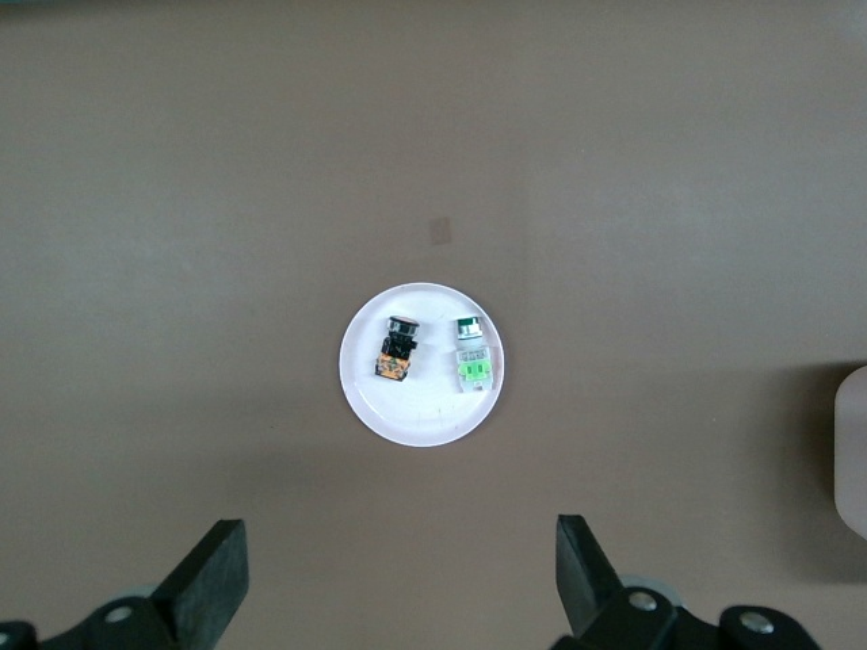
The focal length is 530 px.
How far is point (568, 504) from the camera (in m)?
0.607
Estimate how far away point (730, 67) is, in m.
0.568
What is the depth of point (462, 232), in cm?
59.2
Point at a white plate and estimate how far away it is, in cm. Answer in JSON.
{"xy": [423, 409], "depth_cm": 60.6}
